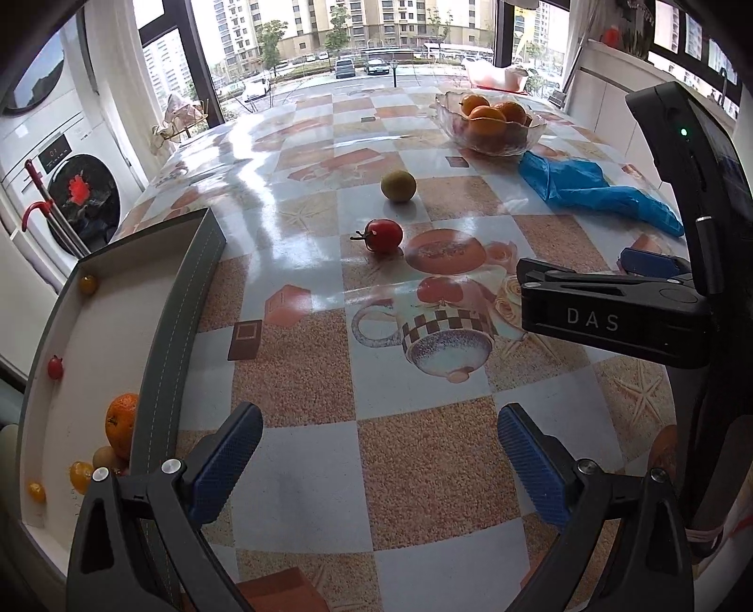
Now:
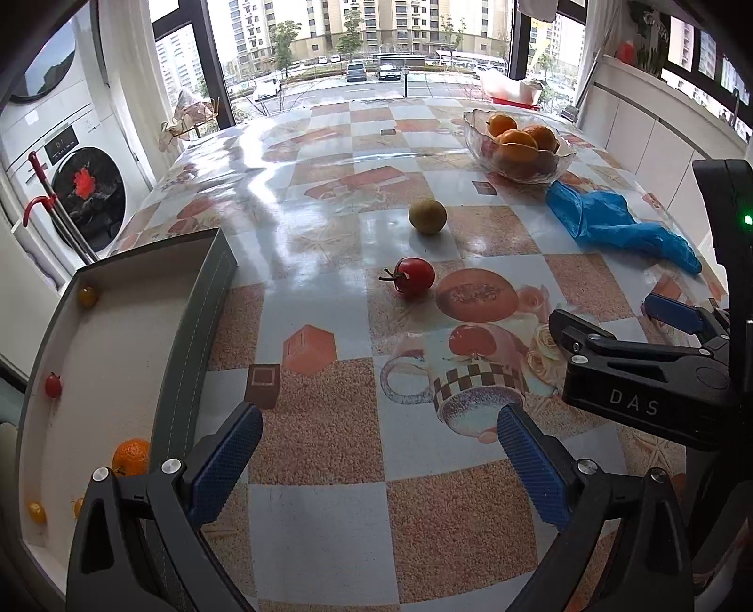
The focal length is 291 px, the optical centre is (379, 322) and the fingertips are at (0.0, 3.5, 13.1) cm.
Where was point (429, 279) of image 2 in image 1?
[397, 237]
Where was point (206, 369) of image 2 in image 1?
[196, 331]
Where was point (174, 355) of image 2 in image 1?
[163, 321]
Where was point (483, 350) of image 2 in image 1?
[450, 298]
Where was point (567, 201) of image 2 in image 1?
[537, 169]
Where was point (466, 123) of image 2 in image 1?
[438, 104]
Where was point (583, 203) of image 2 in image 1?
[552, 168]
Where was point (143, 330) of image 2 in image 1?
[139, 307]
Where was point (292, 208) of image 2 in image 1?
[277, 190]
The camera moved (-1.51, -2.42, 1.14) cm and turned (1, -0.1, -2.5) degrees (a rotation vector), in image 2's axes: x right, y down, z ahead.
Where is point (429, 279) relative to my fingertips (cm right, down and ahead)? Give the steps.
In image 1: (397, 237)
Lens distortion: small
With the camera's turn undone = (397, 237) rotated by (-1, 0.1, 2.5) degrees = (401, 243)
Disparity in y = 243 - 279 = -36 px
Pixels from centre = 243 - 322 = -79 px
Depth = (focal length · move down - pixels from centre · move ahead) / disparity = (291 · (-2.42) - (-79) · 1.14) / (-36) = (-704.22 - (-90.06)) / (-36) = -614.16 / (-36) = 17.1 cm
Right of the camera = (x - centre x) · depth / focal length = (429 - 379) · 17.1 / 291 = 2.9 cm
Down from the camera = (y - centre y) · depth / focal length = (279 - 322) · 17.1 / 291 = -2.5 cm
Offset = (right, down, depth) - fingertips = (2.9, -2.5, 17.1) - (0.0, 3.5, 13.1) = (2.9, -6.0, 4.0) cm
Between the fingers? no
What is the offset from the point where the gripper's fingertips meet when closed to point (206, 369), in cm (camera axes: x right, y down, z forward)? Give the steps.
In image 1: (196, 331)
Lens distortion: too large to triangulate
Estimated depth ≈ 14.9 cm
Right of the camera ≈ -10.3 cm
Down from the camera ≈ 2.8 cm
Offset = (right, down, depth) - fingertips = (-10.3, 2.8, 14.9) - (0.0, 3.5, 13.1) = (-10.3, -0.7, 1.8) cm
Between the fingers? no
